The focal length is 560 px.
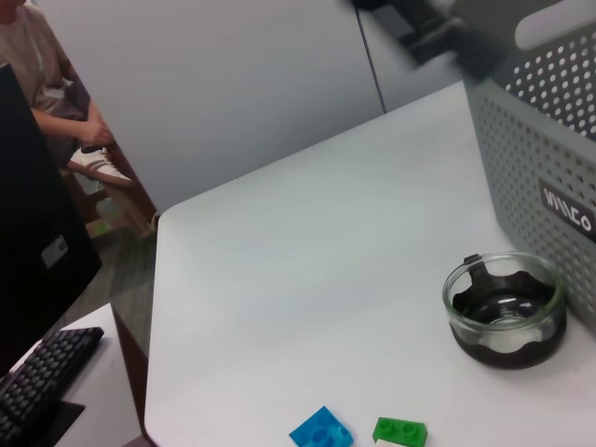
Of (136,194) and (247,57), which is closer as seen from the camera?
(247,57)

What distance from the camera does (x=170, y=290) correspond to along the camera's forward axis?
604 millimetres

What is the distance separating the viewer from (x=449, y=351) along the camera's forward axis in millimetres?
400

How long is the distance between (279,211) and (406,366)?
297 mm

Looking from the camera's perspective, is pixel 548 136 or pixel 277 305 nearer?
pixel 548 136

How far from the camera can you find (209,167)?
33.65 inches

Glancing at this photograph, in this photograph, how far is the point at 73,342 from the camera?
91.9cm

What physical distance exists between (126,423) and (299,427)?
47.2 cm

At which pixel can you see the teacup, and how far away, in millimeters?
(506, 310), 406 millimeters

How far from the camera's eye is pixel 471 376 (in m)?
0.377

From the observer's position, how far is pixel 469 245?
48.5 centimetres

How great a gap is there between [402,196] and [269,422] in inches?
10.99

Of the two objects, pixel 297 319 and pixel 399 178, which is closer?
pixel 297 319

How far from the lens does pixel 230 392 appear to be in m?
0.446

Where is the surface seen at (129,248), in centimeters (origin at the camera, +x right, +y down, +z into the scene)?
(-73.0, 8.9, 237.8)

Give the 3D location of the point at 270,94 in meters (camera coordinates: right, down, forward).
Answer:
(-0.047, -0.188, 0.803)

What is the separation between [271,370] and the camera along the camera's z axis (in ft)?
1.475

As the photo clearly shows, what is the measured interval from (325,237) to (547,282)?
0.242 metres
